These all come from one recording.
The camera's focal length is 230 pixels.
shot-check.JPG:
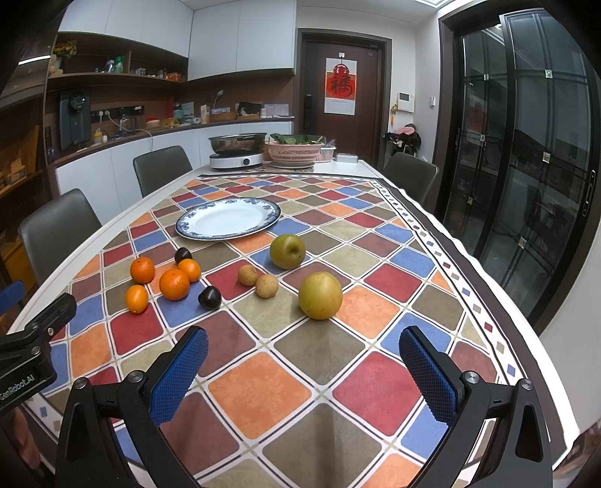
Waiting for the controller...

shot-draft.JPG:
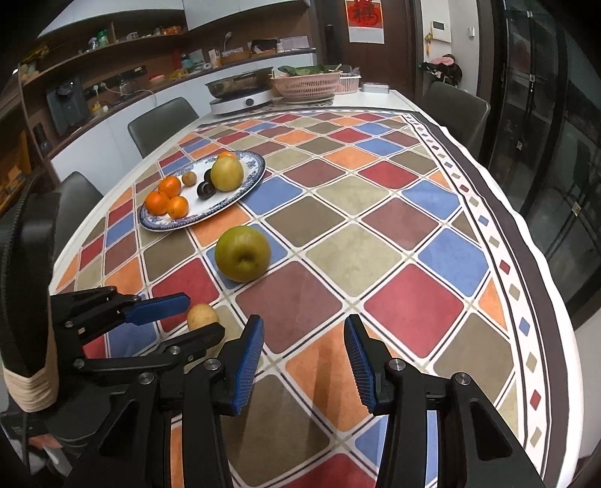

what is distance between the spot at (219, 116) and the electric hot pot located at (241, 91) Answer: approximately 14 centimeters
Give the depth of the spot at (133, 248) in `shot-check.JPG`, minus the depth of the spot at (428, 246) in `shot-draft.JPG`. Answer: 15 centimeters
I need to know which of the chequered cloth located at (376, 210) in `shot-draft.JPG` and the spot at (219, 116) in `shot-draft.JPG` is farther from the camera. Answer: the spot at (219, 116) in `shot-draft.JPG`
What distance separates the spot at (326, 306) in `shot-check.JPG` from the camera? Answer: approximately 23 centimeters
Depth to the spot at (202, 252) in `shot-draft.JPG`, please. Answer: approximately 24 centimeters
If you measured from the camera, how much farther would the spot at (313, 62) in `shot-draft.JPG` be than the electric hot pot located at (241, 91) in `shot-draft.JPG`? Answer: approximately 70 centimeters
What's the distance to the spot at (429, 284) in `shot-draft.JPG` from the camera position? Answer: approximately 18 centimeters
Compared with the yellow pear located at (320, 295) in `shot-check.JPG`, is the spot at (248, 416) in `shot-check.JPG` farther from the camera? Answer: no
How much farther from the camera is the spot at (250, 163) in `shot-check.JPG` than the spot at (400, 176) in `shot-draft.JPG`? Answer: 58 centimeters
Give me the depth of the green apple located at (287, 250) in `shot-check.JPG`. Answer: approximately 30 centimeters
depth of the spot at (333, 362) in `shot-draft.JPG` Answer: approximately 15 centimeters
